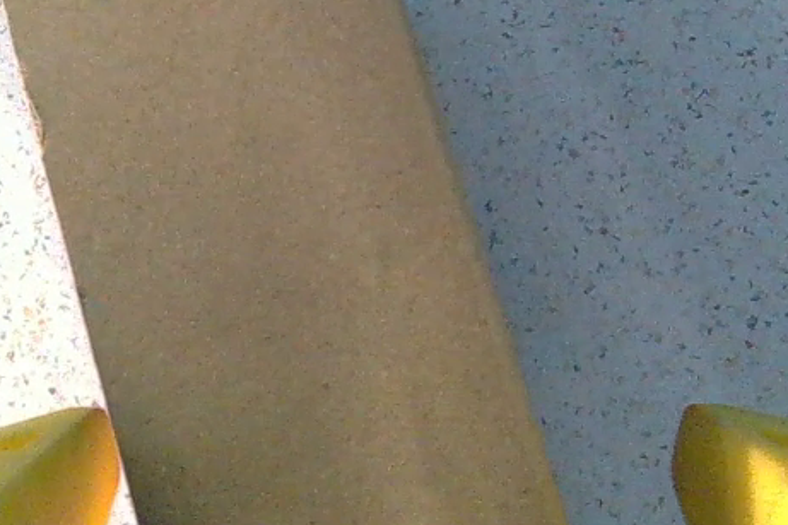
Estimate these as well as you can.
the cardboard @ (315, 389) less than 1.6 inches from the end effector fingertips
Write 1 for yes and 0 for no.
1
